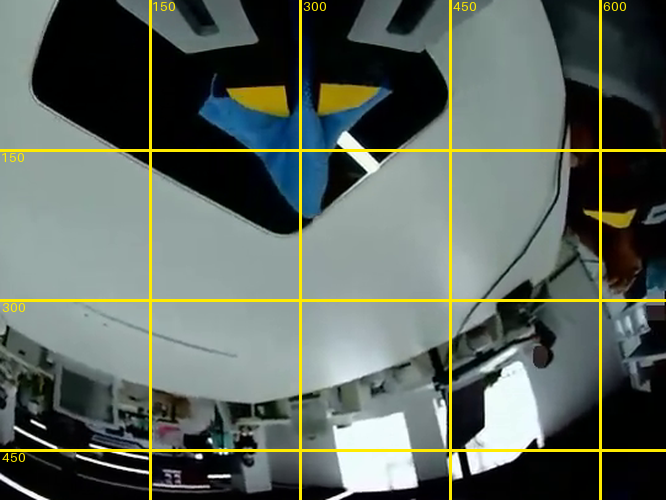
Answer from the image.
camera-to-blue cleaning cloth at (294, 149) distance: 11.6 centimetres
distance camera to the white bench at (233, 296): 25.5 centimetres
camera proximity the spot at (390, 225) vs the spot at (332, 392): The spot at (390, 225)
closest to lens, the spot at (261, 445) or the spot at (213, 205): The spot at (213, 205)
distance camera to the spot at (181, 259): 19.8 centimetres
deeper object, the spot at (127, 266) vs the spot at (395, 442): The spot at (395, 442)
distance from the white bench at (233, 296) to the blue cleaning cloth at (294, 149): 19.0 centimetres
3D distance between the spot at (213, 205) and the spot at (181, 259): 7.4 centimetres
